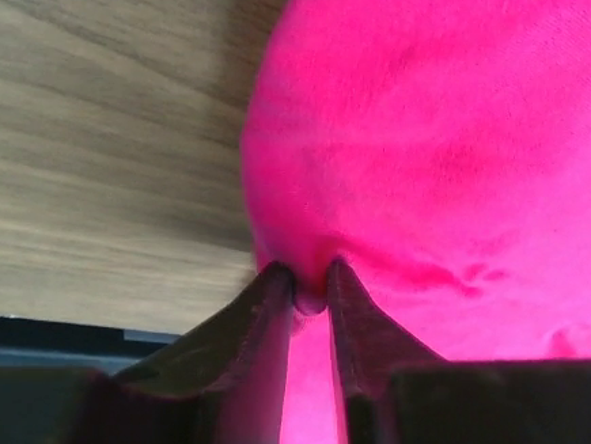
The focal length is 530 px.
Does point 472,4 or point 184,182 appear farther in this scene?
point 184,182

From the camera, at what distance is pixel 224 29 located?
98 millimetres

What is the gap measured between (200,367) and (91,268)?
0.08 metres

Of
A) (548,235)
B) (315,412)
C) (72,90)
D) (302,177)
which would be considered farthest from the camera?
(315,412)

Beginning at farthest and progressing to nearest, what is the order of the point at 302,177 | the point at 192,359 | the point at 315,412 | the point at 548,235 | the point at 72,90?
the point at 315,412, the point at 548,235, the point at 302,177, the point at 72,90, the point at 192,359

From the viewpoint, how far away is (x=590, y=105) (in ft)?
0.40

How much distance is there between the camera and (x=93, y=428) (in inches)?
1.48

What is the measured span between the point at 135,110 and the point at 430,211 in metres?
0.08

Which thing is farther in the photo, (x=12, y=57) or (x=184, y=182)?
(x=184, y=182)

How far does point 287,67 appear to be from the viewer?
0.10 metres

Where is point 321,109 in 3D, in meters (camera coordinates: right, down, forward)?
(0.005, -0.023, 0.109)

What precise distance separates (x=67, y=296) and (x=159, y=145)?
0.209 ft

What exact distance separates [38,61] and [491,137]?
98 millimetres

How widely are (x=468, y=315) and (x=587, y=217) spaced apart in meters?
0.06

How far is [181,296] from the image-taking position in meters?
0.17

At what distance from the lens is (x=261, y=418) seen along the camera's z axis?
94 mm

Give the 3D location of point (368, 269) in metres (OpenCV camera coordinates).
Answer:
(0.022, 0.014, 0.156)

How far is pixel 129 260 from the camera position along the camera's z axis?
14.7cm

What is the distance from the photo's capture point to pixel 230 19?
3.81 inches

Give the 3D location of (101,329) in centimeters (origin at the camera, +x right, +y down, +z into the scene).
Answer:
(-6.4, 3.5, 18.0)

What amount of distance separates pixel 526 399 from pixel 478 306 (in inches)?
6.55

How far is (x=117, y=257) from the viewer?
14.5cm

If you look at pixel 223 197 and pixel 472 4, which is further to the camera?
pixel 223 197
